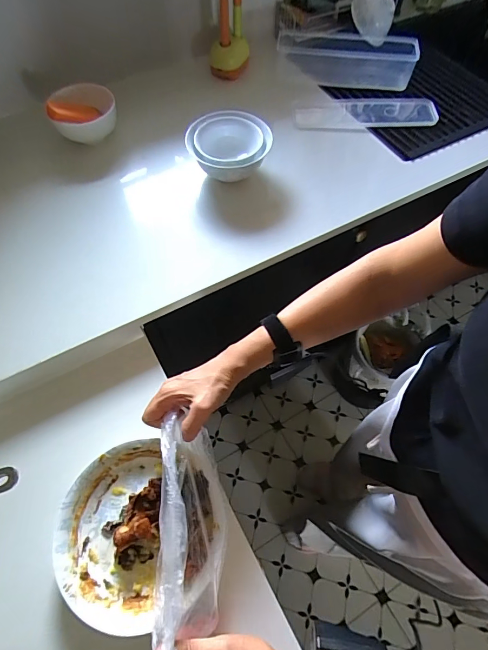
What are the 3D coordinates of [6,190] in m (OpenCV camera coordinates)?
(-0.516, -0.294, 0.784)

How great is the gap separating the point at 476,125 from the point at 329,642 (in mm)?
972

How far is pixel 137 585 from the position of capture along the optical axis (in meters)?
0.423

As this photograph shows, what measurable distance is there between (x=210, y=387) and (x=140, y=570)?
237 mm

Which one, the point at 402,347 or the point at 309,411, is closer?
the point at 402,347

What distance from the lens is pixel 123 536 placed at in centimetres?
42.0

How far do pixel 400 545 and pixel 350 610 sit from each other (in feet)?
2.887

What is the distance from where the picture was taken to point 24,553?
0.468m

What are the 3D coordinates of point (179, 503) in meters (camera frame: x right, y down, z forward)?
(-0.066, 0.183, 0.369)

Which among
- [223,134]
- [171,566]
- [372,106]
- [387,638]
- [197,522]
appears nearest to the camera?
[171,566]

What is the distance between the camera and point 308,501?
1.271 meters

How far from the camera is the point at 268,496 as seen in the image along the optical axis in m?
1.282

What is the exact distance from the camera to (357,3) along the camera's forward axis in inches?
36.65

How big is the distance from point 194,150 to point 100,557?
2.050ft

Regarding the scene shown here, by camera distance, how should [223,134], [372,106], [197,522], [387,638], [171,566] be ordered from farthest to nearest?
[387,638] → [372,106] → [223,134] → [197,522] → [171,566]

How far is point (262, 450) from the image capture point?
1.358 meters

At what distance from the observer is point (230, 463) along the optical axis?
4.357ft

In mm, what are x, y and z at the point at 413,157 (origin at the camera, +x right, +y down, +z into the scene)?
(349, -344, 740)

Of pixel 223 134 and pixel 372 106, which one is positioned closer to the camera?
pixel 223 134

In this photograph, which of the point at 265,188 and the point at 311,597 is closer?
the point at 265,188

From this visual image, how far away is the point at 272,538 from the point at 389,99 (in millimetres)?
1321

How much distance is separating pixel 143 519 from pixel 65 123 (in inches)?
27.07

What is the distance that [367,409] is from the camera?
1.420 meters
